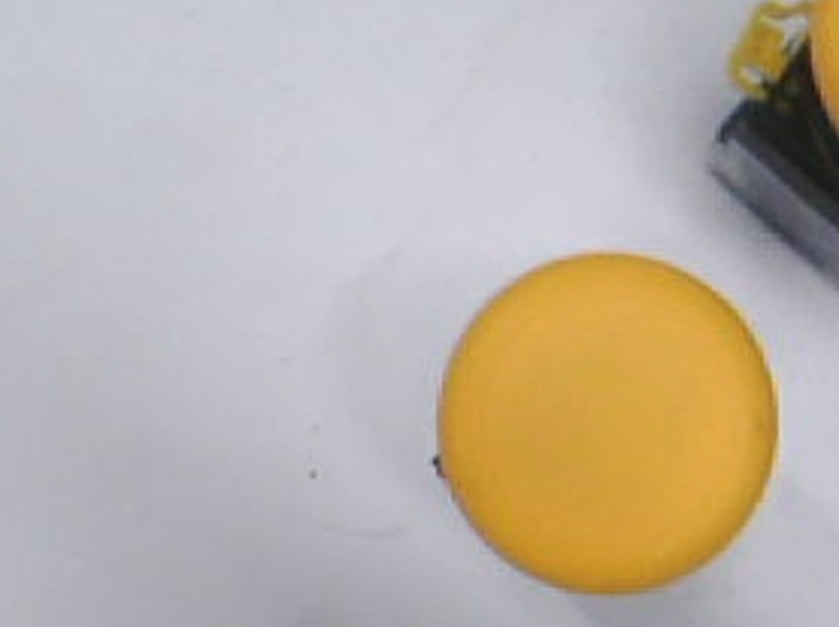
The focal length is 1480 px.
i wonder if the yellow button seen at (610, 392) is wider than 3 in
nope

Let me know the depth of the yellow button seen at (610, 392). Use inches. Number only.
6.4

